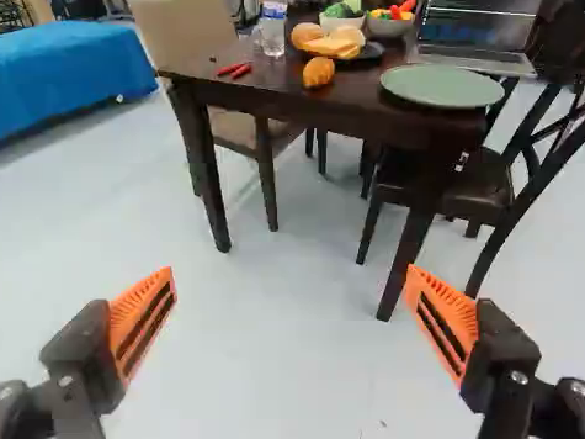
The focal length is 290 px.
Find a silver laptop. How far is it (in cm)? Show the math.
Pixel: (482, 8)
Edge pixels: (424, 10), (533, 24)
Size in pixels = √((533 - 424)² + (24 - 10)²) = 110 px
Physical size ≈ 28.9 cm
Depth = focal length × physical size / size in pixels = 290 × 28.9 / 110 = 76.2 cm
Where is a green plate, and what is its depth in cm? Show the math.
Pixel: (439, 85)
Edge pixels: (380, 81), (503, 92)
Size in pixels = √((503 - 380)² + (92 - 81)²) = 123 px
Physical size ≈ 24.5 cm
Depth = focal length × physical size / size in pixels = 290 × 24.5 / 123 = 57.8 cm
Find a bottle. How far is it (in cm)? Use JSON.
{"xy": [274, 4], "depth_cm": 76.6}
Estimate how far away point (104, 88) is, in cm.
208.2
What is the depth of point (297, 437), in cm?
73.2
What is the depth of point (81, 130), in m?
2.040
